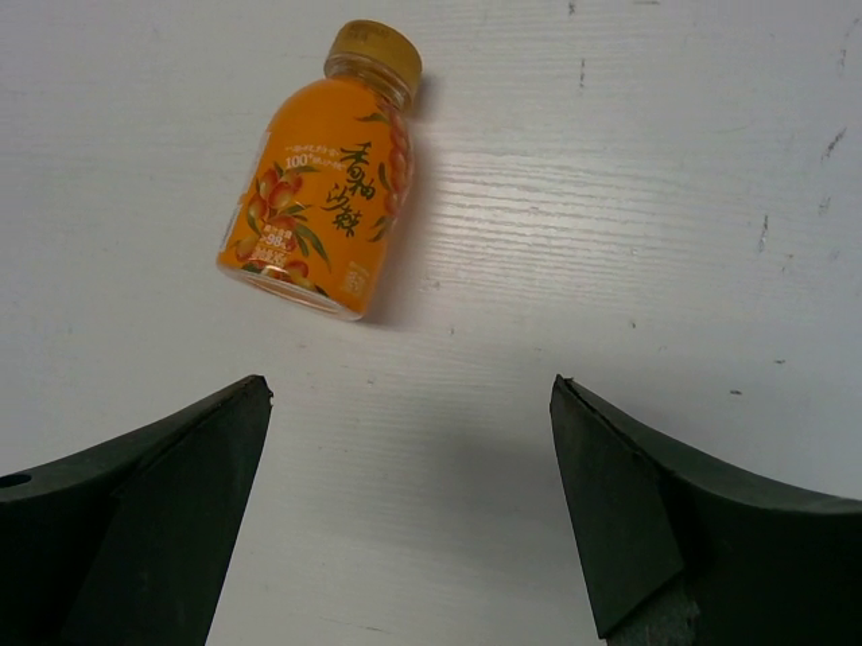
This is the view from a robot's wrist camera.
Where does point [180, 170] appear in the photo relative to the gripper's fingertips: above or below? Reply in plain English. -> Point [180, 170] appears above the gripper's fingertips in the photo.
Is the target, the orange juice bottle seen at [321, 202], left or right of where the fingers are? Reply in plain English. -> Left for the orange juice bottle seen at [321, 202].
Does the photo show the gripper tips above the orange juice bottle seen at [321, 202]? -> No.
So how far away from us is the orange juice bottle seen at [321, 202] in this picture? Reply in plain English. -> Its depth is about 196mm.
